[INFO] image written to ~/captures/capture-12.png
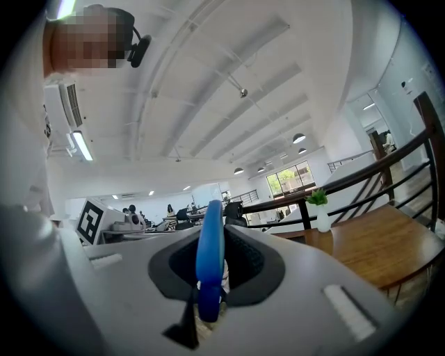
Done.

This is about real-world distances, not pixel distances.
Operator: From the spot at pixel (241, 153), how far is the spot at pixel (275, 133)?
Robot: About 2.16 meters.
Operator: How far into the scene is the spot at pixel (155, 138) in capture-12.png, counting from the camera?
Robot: Around 3.21 meters.
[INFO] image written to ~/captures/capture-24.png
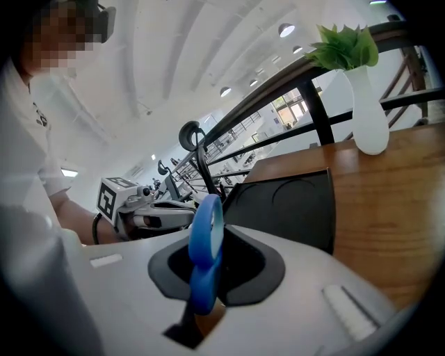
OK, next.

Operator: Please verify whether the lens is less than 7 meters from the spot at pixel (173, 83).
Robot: yes
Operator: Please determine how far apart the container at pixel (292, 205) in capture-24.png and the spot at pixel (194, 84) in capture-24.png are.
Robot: Best guess: 5.58 meters.
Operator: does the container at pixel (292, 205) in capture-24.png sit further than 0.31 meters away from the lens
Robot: no
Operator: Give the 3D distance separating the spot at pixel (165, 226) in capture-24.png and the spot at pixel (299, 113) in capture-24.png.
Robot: Around 7.60 meters.
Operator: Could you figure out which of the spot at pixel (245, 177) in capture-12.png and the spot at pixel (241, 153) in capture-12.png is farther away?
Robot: That would be the spot at pixel (245, 177) in capture-12.png.
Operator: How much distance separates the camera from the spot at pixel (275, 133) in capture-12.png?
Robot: Its depth is about 4.92 meters.
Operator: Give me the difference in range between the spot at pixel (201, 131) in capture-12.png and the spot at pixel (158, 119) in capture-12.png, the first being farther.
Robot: My estimate is 1.27 meters.
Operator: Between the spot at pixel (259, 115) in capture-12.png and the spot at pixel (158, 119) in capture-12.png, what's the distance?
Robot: Best guess: 3.57 meters.
